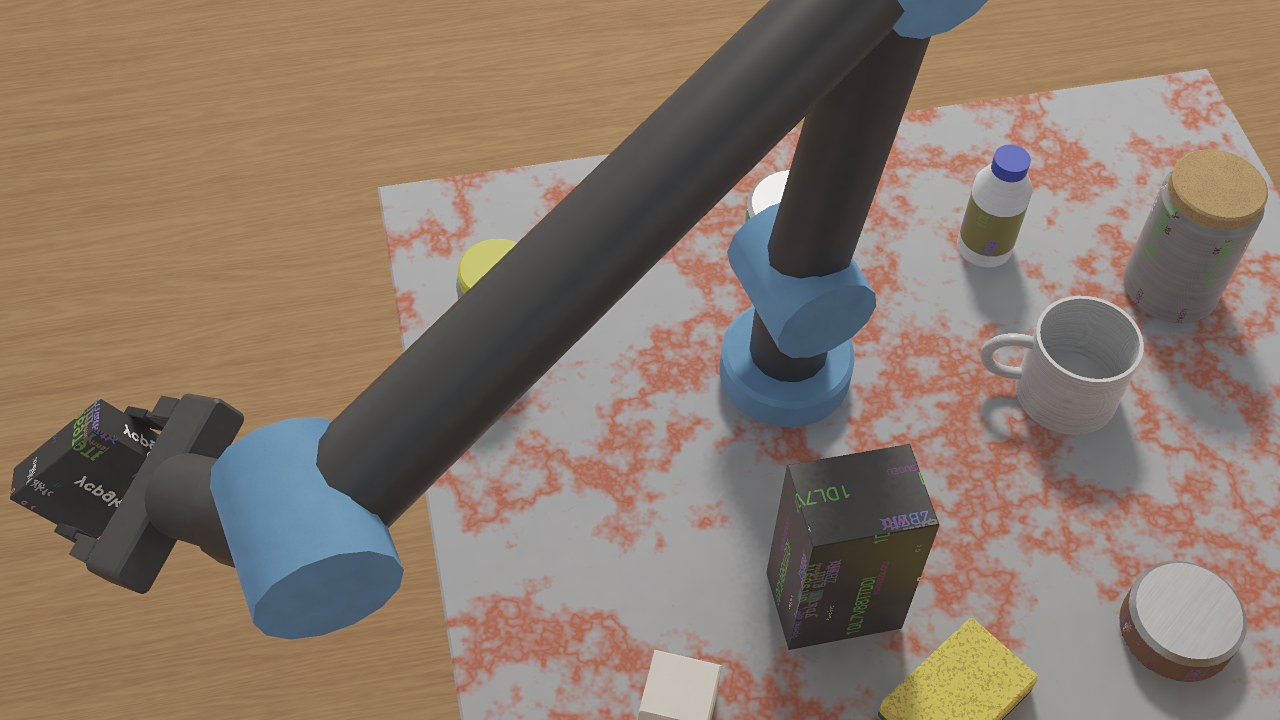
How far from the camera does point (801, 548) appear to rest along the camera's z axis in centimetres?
107.1

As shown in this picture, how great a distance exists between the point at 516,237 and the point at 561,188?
0.225ft

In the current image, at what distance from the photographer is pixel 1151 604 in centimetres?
115.8

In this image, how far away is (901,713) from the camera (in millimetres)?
1116

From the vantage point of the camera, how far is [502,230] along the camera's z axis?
139.1 centimetres

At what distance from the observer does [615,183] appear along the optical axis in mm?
883

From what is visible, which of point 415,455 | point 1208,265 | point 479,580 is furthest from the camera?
point 1208,265

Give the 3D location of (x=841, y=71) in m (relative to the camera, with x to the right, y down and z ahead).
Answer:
(0.117, -0.168, 0.923)

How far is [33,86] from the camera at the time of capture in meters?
2.559

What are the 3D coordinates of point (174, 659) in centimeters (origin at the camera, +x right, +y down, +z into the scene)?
(-58.6, 37.7, 199.8)

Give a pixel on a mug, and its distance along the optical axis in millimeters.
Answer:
[1082,351], 1319 millimeters

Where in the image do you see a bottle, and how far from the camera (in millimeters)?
(996, 208), 1318 millimeters

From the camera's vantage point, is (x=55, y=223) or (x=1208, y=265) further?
(x=55, y=223)

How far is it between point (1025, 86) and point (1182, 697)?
1.632m

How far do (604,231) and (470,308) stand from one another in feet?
0.279

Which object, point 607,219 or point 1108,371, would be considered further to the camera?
point 1108,371

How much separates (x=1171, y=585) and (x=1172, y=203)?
1.011 ft

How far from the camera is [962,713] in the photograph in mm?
1117

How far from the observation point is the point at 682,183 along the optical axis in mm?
886
